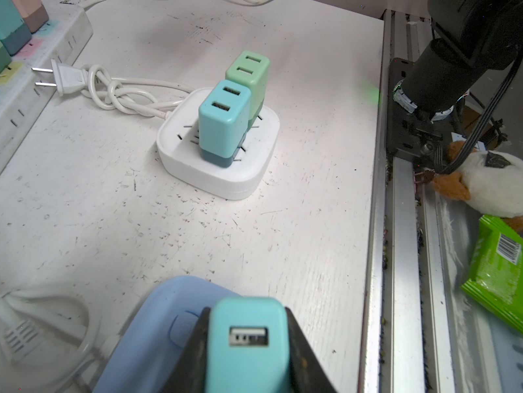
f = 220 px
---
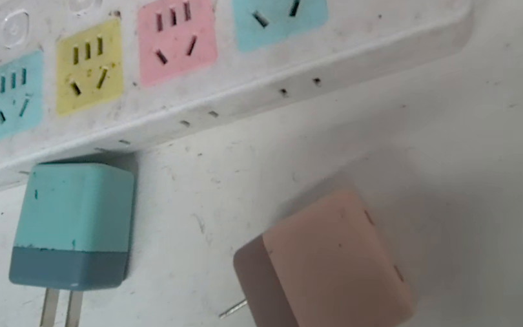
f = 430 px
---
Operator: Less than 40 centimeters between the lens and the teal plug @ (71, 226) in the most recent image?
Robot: Yes
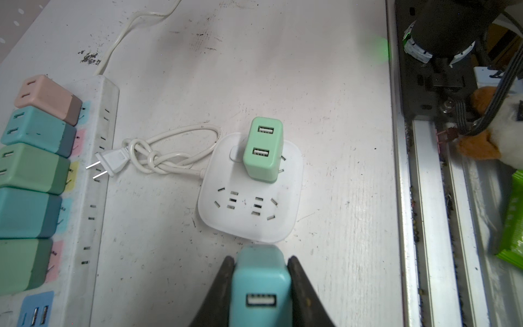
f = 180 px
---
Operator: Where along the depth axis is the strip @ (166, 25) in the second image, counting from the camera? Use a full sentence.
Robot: The distance from the camera to the strip @ (166, 25) in the second image is 17 centimeters.
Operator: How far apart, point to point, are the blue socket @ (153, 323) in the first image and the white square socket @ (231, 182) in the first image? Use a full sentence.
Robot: The distance separating the blue socket @ (153, 323) in the first image and the white square socket @ (231, 182) in the first image is roughly 10 centimeters.
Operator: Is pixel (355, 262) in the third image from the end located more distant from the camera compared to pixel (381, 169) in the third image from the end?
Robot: No
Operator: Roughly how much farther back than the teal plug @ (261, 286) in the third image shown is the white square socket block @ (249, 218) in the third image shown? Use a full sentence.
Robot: The additional distance from the camera to the white square socket block @ (249, 218) in the third image shown, beyond the teal plug @ (261, 286) in the third image shown, is 10 centimeters.
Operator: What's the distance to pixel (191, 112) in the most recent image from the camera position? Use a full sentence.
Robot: The depth of pixel (191, 112) in the most recent image is 26 centimeters.
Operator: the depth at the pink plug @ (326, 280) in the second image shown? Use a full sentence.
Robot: The pink plug @ (326, 280) in the second image shown sits 13 centimeters from the camera.
